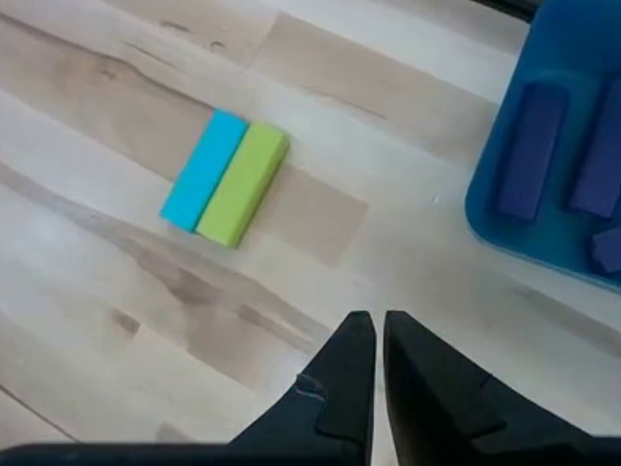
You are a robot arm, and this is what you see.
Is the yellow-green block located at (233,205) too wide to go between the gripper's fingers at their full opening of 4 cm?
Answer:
nope
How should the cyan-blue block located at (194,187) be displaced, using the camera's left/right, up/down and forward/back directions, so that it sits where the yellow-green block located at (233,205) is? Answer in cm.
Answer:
2.6 cm right, 1.1 cm down, 0.6 cm back
